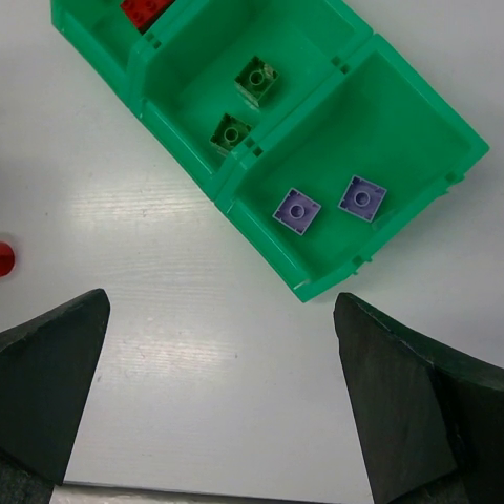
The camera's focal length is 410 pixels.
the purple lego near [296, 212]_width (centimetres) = 3.2
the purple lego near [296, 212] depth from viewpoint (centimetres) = 37.1
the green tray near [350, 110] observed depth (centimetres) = 36.9
